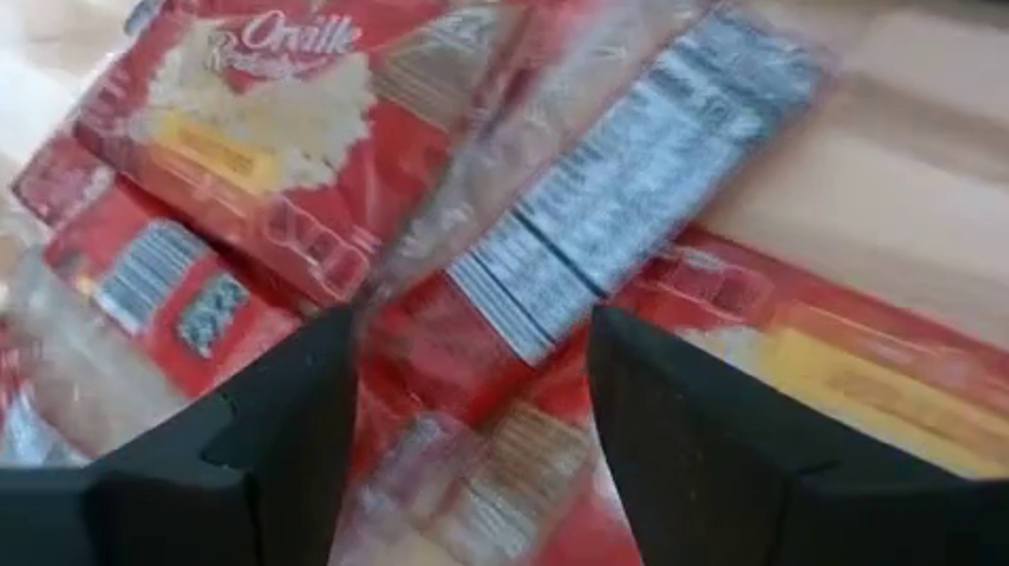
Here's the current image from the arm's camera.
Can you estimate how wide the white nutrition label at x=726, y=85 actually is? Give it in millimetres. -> Probably around 37 millimeters.
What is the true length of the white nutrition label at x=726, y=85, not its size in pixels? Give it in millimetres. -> 110 millimeters.
